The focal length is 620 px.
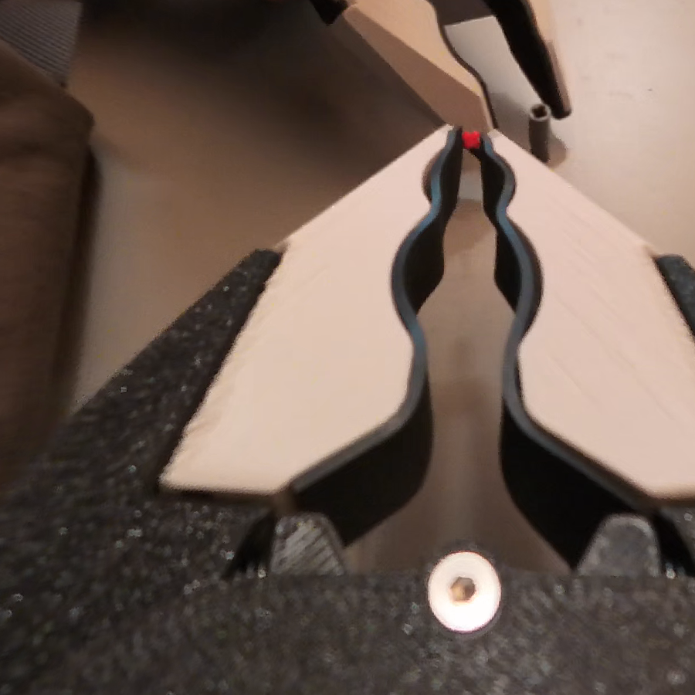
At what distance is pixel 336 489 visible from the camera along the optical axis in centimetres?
7.3

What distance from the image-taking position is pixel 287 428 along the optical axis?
7.7 centimetres

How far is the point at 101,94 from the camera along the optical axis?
25.9cm

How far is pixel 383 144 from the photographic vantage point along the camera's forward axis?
214 mm

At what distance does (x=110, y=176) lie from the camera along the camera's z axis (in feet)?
0.795

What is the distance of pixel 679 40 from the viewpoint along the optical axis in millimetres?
191
